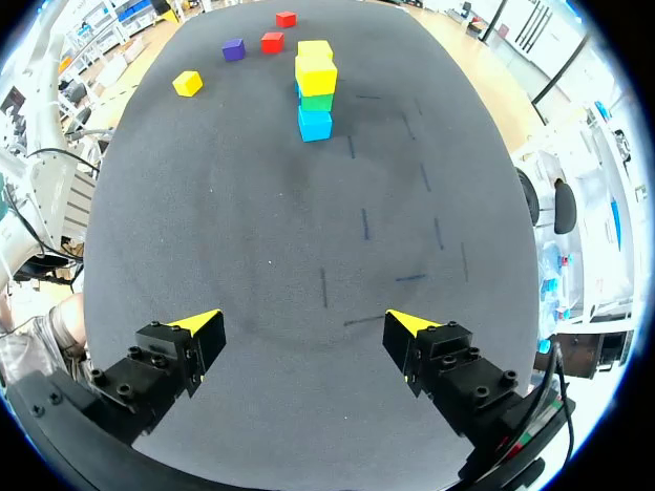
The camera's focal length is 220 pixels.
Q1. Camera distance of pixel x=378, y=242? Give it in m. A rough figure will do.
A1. 0.21 metres

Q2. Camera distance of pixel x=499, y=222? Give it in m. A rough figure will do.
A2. 0.23 metres

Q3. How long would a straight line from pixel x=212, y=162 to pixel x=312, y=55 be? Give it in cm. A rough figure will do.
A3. 16 centimetres

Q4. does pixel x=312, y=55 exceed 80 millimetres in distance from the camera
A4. yes

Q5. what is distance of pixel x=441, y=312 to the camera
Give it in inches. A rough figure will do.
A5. 8 inches

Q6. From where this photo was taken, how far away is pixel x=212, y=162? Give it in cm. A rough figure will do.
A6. 21 centimetres

